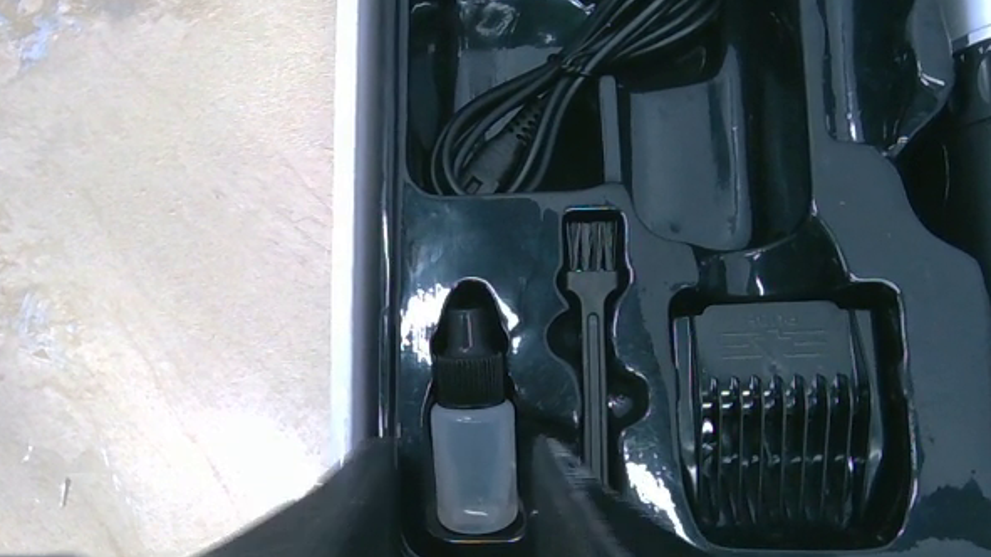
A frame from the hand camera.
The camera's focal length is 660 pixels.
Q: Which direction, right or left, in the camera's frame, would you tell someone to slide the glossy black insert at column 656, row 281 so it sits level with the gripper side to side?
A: Left.
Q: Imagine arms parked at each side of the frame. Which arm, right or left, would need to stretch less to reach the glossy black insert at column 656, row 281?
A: Right.
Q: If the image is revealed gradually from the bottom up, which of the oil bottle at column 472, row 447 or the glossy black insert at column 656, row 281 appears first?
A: The oil bottle.
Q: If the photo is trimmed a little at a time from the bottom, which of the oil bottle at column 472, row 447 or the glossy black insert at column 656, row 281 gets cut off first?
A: The oil bottle.
